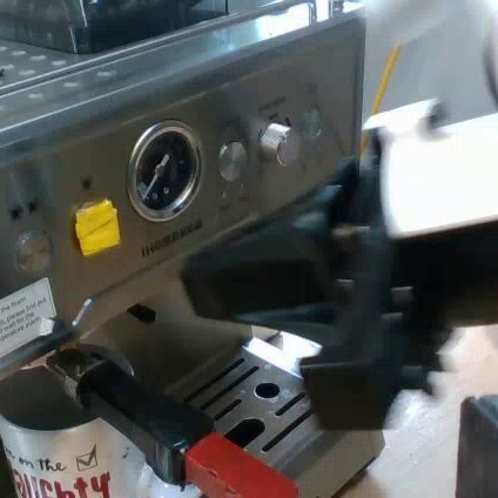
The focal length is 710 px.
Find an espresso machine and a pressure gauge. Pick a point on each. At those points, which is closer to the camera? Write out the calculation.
Espresso machine: at (4, 184), depth ≈ 26.3 cm
Pressure gauge: at (166, 155), depth ≈ 31.7 cm
Depths: 26.3 < 31.7
Answer: espresso machine
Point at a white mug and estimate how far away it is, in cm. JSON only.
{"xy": [82, 478], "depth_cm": 39.5}
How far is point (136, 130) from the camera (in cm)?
30.0
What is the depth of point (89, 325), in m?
0.317
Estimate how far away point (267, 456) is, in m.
0.473
